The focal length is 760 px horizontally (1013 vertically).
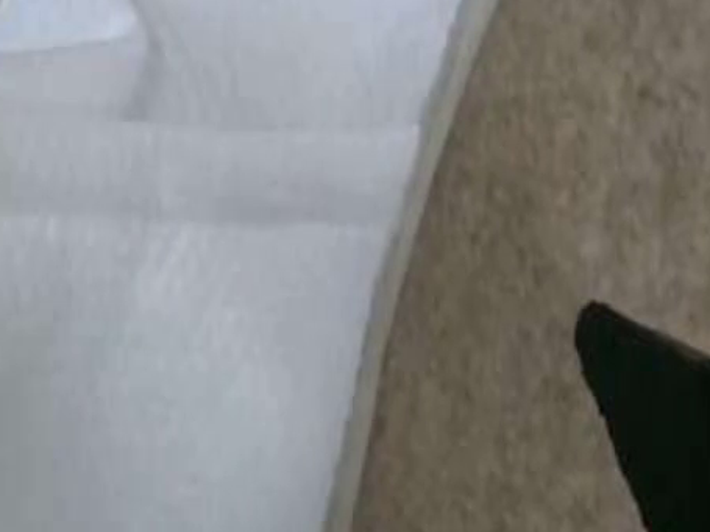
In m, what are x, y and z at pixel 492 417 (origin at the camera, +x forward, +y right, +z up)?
(0.165, 0.028, -0.024)

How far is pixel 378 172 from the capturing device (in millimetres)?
160

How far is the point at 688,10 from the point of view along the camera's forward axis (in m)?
0.189

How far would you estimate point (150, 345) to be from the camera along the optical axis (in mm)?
140

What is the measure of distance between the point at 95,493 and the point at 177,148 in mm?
52

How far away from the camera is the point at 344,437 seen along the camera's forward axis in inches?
6.11

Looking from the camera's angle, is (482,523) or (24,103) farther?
(482,523)

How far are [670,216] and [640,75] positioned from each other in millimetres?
24

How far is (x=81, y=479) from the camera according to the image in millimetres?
130

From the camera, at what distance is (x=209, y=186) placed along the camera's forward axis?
146mm

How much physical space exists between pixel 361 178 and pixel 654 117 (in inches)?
2.71

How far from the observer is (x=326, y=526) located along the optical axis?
0.502 ft

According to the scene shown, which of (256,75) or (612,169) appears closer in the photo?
(256,75)

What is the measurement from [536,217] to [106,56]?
94 millimetres

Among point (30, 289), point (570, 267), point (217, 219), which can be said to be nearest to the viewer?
point (30, 289)

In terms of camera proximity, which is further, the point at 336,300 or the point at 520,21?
the point at 520,21

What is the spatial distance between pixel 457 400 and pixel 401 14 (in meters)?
0.061

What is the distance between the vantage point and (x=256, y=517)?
147 millimetres

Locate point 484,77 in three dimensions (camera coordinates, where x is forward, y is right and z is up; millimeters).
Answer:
(175, 27, 31)

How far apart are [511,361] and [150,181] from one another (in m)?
0.081

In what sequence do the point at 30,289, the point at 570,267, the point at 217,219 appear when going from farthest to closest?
the point at 570,267 → the point at 217,219 → the point at 30,289

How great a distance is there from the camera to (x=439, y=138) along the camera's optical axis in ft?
0.556

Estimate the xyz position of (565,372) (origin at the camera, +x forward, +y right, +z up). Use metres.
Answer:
(0.170, 0.043, -0.017)
